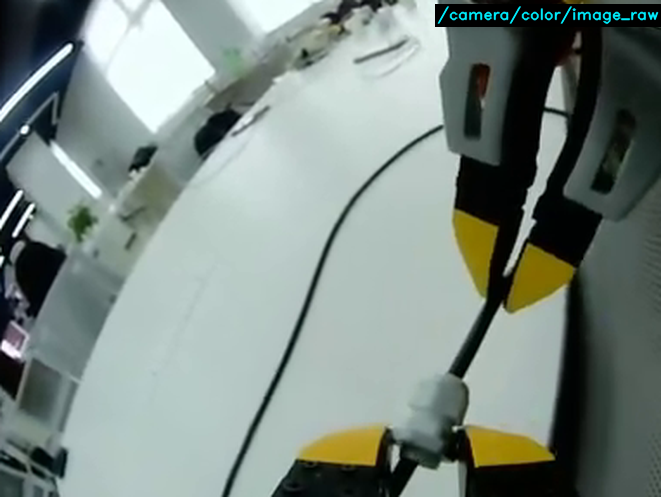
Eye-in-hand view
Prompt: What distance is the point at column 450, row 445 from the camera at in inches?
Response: About 3.9 inches.

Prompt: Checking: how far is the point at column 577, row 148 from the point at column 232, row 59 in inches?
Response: That's roughly 128.0 inches.

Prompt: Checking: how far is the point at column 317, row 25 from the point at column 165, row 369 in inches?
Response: Estimated: 57.9 inches.

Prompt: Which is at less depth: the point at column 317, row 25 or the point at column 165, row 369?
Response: The point at column 165, row 369 is in front.

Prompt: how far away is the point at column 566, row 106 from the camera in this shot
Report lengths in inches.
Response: The point at column 566, row 106 sits about 14.1 inches away.

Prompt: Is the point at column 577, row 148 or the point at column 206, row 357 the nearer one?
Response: It looks like the point at column 577, row 148 is nearer.

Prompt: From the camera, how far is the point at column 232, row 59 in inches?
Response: Somewhere near 109.0 inches.

